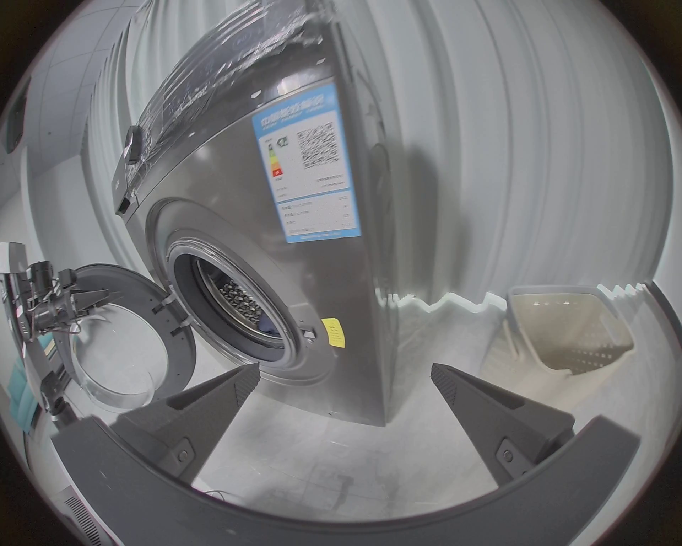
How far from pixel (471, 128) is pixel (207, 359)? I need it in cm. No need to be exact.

approx. 155 cm

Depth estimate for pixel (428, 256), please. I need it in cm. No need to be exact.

approx. 71 cm

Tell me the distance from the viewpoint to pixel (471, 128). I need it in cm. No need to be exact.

approx. 43 cm

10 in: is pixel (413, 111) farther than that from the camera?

yes

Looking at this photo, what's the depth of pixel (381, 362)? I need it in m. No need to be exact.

approx. 0.23 m

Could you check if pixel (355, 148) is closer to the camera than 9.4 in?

yes

